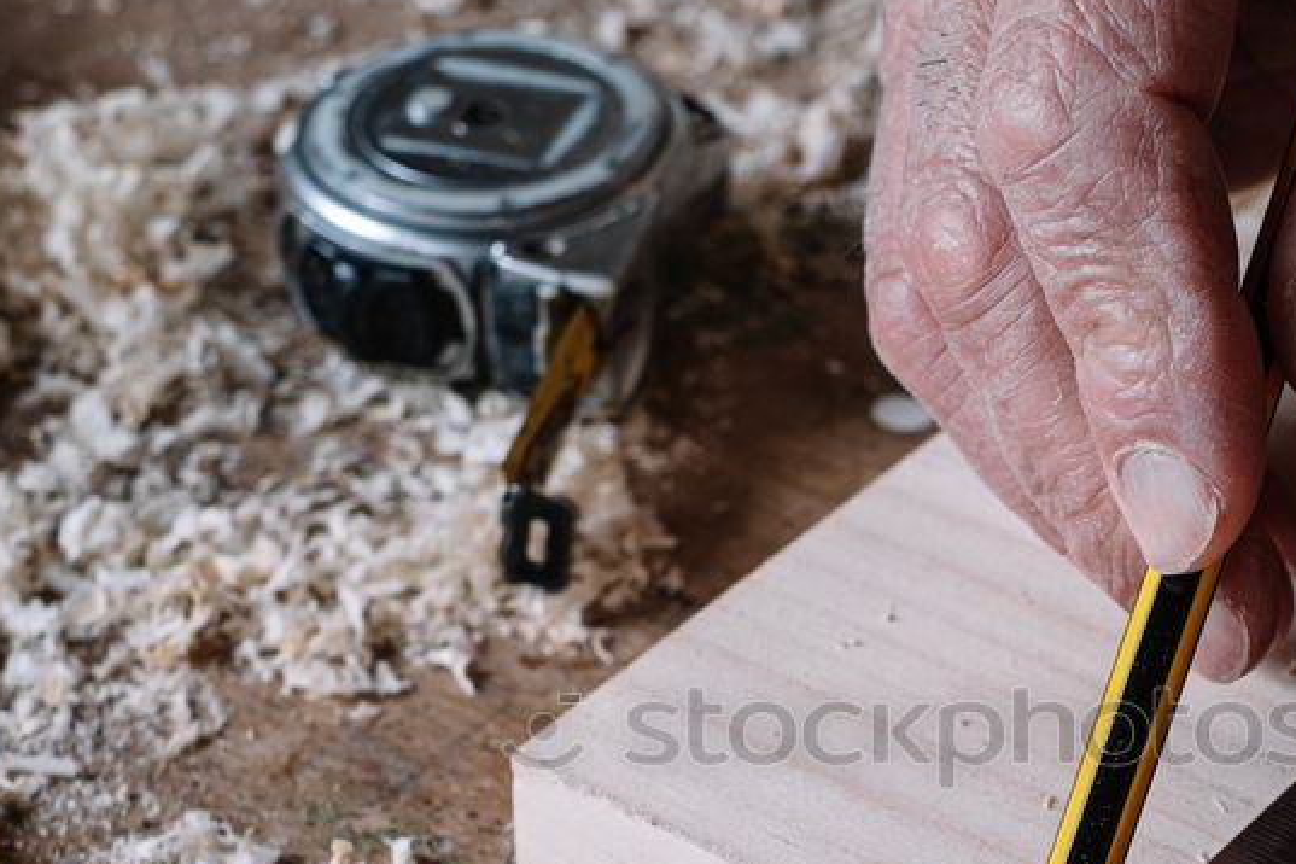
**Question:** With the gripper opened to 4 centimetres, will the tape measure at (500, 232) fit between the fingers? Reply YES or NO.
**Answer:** NO.

